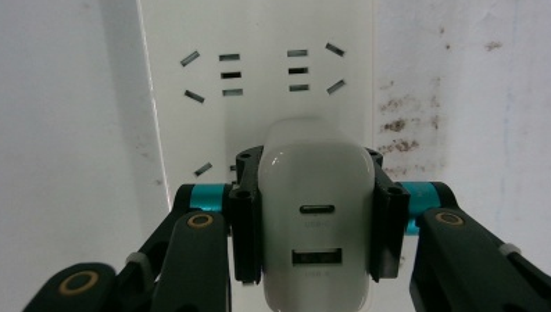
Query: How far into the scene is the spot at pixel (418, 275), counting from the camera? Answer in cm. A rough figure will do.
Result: 7
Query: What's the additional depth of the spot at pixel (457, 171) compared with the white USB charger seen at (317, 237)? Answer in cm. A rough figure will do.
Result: 8
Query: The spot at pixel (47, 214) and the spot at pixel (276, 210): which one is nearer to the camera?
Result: spot at pixel (276, 210)
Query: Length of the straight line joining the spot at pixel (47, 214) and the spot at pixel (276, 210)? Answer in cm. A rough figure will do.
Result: 13
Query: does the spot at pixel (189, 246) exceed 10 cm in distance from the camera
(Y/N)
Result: N
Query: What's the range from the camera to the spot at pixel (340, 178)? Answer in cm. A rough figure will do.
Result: 8
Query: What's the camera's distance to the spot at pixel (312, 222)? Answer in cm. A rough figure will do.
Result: 8
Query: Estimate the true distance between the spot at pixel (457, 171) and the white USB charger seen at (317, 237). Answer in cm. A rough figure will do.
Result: 12
